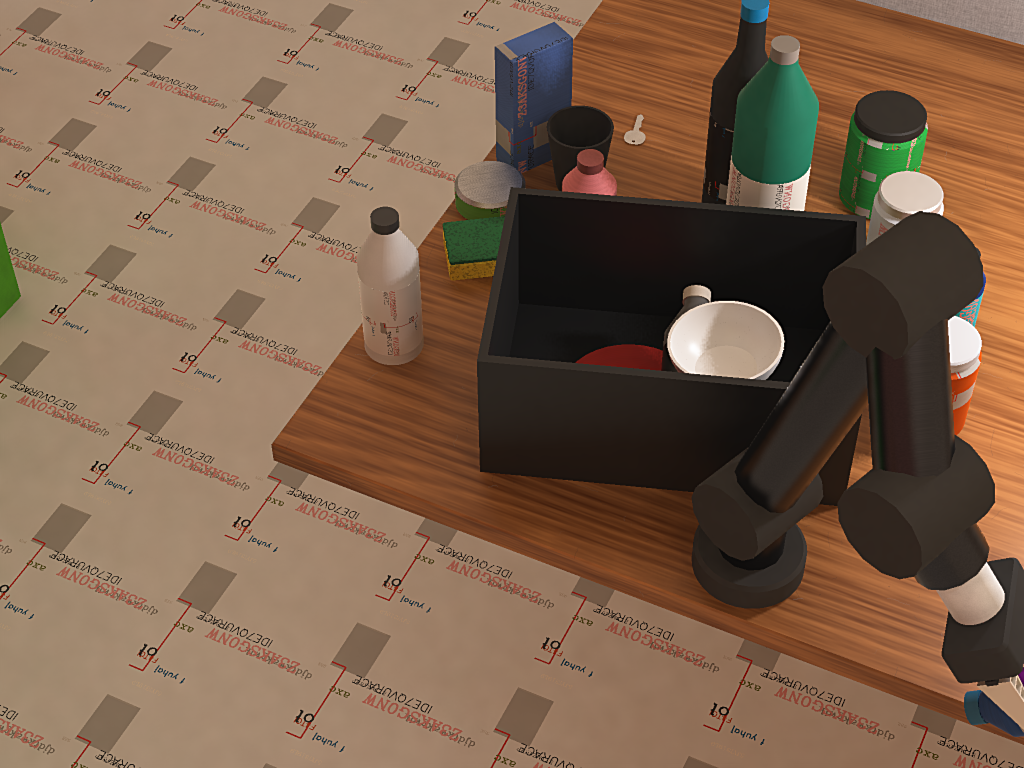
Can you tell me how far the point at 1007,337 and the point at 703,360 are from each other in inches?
15.29

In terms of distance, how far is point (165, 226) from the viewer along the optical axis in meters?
3.300

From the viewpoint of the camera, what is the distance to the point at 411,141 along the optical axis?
3.452m

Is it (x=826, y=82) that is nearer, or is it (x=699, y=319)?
(x=699, y=319)

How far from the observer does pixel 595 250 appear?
205.9cm

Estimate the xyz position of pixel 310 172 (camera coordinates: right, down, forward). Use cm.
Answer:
(-36.6, -38.4, 339.5)

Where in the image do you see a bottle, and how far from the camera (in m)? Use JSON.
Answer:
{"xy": [774, 133], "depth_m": 1.991}

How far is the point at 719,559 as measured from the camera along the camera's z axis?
184.7cm

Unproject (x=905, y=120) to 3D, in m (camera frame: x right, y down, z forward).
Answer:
(0.452, -0.303, 2.148)

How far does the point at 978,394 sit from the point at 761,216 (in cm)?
31.2

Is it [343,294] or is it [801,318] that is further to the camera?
[343,294]

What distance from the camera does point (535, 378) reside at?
1.853 meters

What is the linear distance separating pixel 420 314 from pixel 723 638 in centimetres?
88.4

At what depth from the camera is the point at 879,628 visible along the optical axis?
1833 millimetres

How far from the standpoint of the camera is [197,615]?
2733 mm

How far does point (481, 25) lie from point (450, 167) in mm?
428

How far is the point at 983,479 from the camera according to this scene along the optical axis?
1491 mm

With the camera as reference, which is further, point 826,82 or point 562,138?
point 826,82

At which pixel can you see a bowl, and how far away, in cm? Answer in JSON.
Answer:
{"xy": [726, 341], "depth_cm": 195.9}
